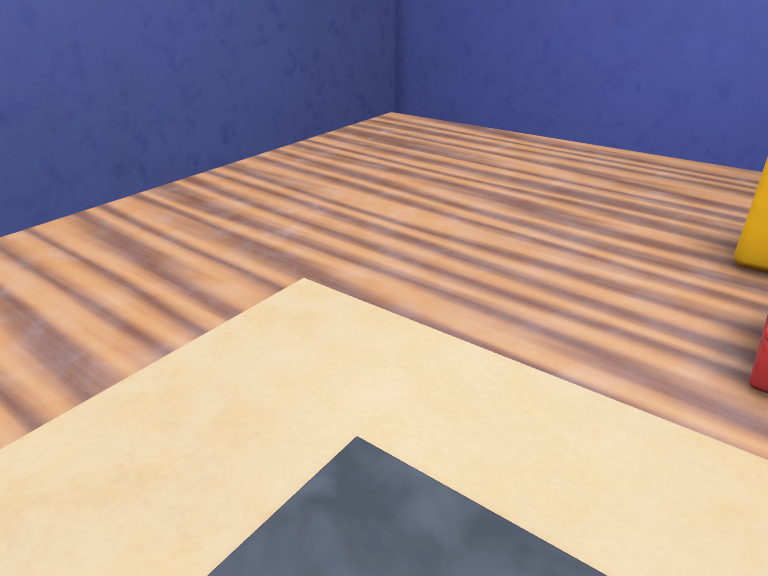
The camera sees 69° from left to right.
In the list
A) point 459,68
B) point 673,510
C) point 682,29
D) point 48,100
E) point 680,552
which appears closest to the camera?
point 680,552

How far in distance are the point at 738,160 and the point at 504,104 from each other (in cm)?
80.5

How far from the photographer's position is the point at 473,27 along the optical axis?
2.056 m

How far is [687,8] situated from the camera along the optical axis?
164.5cm

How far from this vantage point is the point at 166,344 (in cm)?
44.3

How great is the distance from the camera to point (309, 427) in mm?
350

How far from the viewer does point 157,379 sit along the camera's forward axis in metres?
0.391

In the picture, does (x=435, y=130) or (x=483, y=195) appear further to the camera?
(x=435, y=130)

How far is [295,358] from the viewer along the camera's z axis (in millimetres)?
411

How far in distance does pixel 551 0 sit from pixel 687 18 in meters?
0.429

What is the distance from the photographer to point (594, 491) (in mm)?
305

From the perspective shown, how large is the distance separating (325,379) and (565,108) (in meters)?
1.864

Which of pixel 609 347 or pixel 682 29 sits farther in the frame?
pixel 682 29

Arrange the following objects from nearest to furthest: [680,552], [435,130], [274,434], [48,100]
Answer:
[680,552] < [274,434] < [435,130] < [48,100]

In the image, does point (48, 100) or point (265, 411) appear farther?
point (48, 100)

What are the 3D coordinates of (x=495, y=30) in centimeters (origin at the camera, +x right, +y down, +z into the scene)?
(40.3, -93.1, 201.1)

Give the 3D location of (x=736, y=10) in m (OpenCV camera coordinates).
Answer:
(1.000, -0.787, 1.579)

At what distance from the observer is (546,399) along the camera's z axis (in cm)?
37.0

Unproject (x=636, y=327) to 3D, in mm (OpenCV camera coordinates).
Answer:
(208, 32, 458)

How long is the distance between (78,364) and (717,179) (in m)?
0.800

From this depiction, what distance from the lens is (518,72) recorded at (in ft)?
6.639

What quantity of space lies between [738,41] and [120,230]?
1.762 meters

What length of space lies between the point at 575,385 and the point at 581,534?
4.70 inches
